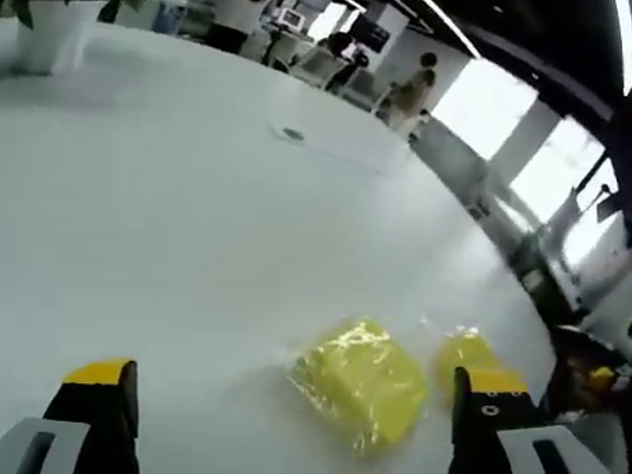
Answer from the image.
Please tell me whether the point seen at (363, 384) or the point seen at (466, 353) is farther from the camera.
the point seen at (466, 353)

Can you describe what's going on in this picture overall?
A gripper with black and yellow fingertips is held over a large white tabletop, with shiny, yellow-green wrapped items near it. Behind the table is an office-like room with desks, chairs, a person and bright windows.

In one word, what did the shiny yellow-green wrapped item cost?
Unknown

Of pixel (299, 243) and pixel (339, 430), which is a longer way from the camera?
pixel (299, 243)

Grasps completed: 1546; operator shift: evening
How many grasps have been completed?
1546 grasps

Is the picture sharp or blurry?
Rather blurry

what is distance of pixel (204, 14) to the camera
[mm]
2111 mm

